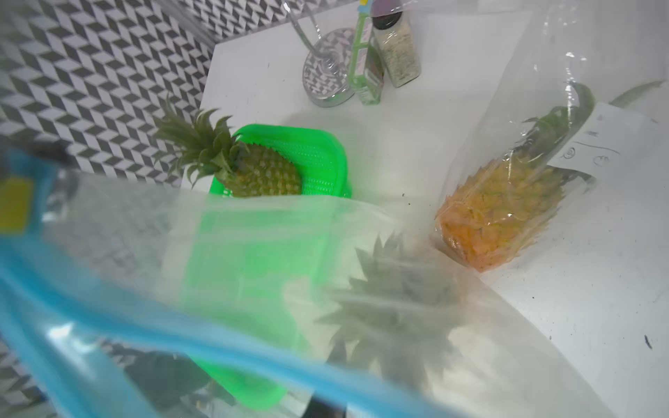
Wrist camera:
What is the Euclidean distance from the gripper fingertips to the green bottle located at (368, 69)?
38.2 centimetres in a straight line.
In the image from the wrist camera, what shift lines the gripper up on the spice jar located at (396, 54)?
Adjust 6.7 centimetres to the right and 13.5 centimetres up.
What is the projected distance from the fingertips to the spice jar located at (396, 54) along the approach direction?
Estimated 35.8 centimetres.
Determine the axial distance between the fingertips and the orange pineapple located at (507, 202).
Approximately 14.6 centimetres.
How far must I translate sideways so my jaws align with the orange pineapple located at (507, 202)?
14.7 centimetres to the right.
